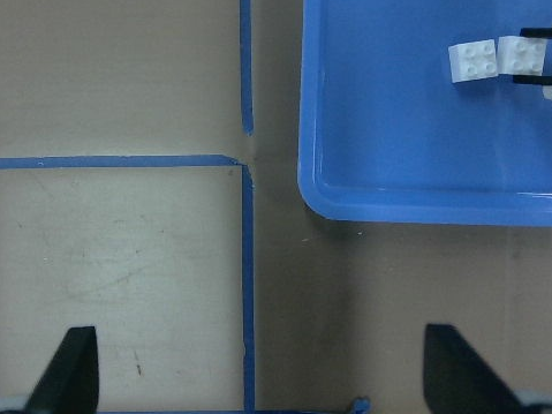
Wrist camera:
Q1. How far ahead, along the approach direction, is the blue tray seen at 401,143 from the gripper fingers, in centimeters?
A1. Around 33.0 centimeters

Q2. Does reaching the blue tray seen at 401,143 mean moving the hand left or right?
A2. Right

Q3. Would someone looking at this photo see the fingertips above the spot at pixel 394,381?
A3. Yes

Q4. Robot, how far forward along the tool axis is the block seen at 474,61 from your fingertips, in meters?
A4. Around 0.312 meters

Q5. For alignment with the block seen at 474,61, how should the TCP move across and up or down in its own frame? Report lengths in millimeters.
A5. Right: 202 millimeters / up: 90 millimeters

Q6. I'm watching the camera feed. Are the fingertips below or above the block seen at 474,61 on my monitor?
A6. Below

